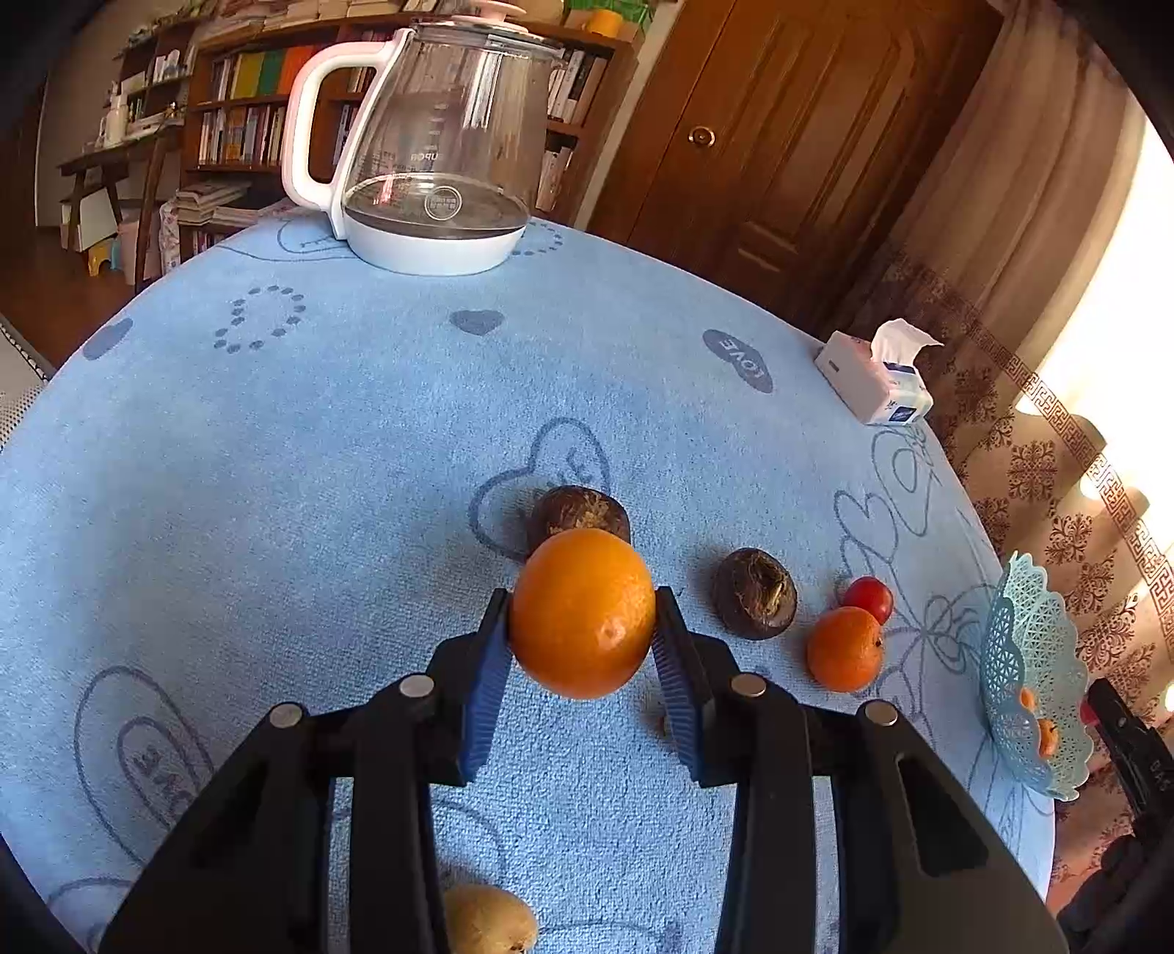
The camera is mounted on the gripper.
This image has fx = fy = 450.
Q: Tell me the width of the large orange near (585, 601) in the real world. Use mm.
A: 35
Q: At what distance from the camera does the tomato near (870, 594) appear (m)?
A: 0.193
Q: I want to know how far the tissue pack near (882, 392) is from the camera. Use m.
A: 0.344
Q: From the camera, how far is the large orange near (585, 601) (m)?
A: 0.099
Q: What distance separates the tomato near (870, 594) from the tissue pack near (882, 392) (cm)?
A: 24.3
